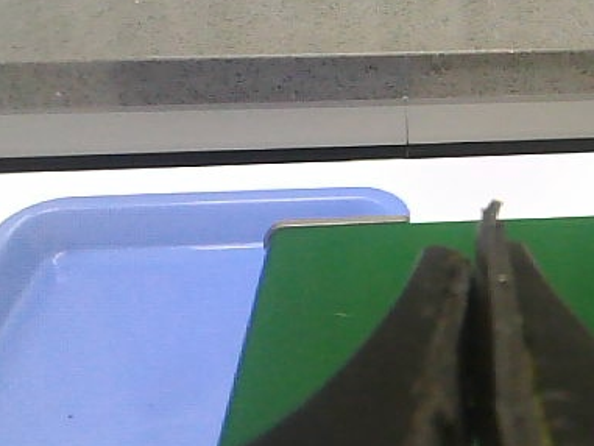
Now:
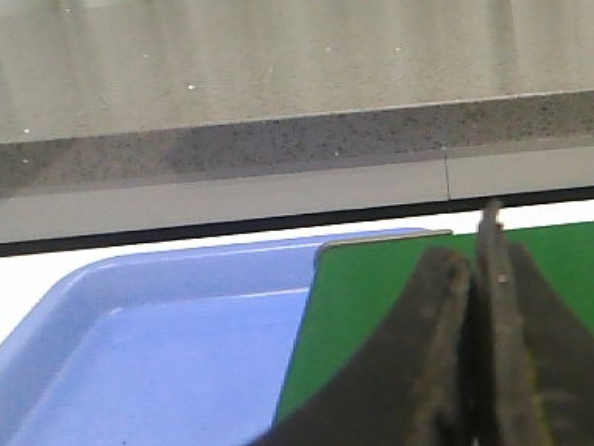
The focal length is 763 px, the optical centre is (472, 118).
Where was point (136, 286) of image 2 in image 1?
[80, 231]
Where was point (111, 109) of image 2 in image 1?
[50, 26]
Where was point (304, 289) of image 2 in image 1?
[255, 243]
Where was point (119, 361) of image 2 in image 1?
[64, 316]
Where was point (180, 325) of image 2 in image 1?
[126, 277]
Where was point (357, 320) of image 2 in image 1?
[308, 326]
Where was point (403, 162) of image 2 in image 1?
[362, 108]
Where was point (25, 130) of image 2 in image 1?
out of view
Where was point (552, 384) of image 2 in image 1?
on the gripper
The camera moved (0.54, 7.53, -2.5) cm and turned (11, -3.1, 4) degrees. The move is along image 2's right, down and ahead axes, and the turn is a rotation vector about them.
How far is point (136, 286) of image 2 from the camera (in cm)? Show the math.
Match in image 1: (80, 231)
Lens distortion: small
Corrected for the turn = (80, 231) rotated by (-11, 3.1, -4) degrees = (126, 409)
Parallax in y = 409 - 286 = 123 px
Pixels from centre = 409 - 118 = 291 px
Depth = (focal length · move down - pixels from centre · move ahead) / parallax = (763 · 7.53 - 291 · (-2.5)) / 123 = (5745.39 - (-727.5)) / 123 = 6472.89 / 123 = 52.6 cm
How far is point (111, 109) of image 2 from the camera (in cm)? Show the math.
Match in image 1: (50, 26)
Lens distortion: small
Corrected for the turn = (50, 26) rotated by (-11, 3.1, -4) degrees = (103, 201)
Parallax in y = 201 - 109 = 92 px
Pixels from centre = 201 - 118 = 83 px
Depth = (focal length · move down - pixels from centre · move ahead) / parallax = (763 · 7.53 - 83 · (-2.5)) / 92 = (5745.39 - (-207.5)) / 92 = 5952.89 / 92 = 64.7 cm
